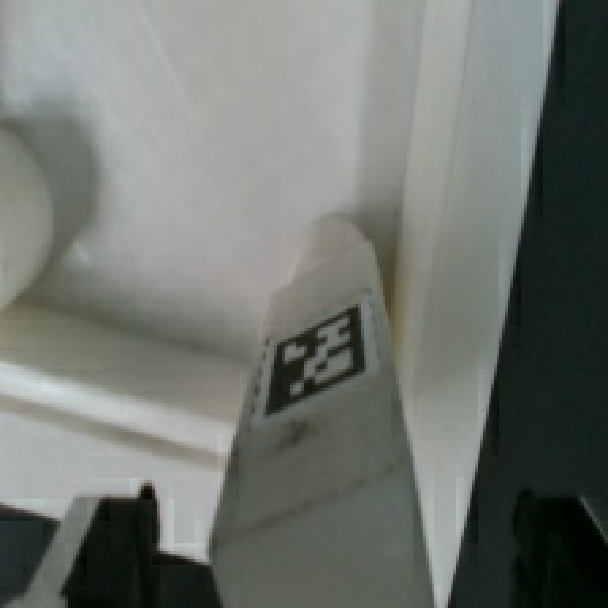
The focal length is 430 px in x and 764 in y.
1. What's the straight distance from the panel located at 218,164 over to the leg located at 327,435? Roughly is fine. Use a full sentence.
The direct distance between the panel located at 218,164 and the leg located at 327,435 works out to 0.09 m.
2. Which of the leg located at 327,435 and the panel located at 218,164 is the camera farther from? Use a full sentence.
Of the pair the leg located at 327,435 and the panel located at 218,164, the one farther out is the panel.
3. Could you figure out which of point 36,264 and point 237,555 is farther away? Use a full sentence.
Between point 36,264 and point 237,555, the one lying at greater depth is point 36,264.
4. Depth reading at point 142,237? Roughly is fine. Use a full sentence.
From the lens, point 142,237 is about 0.15 m away.
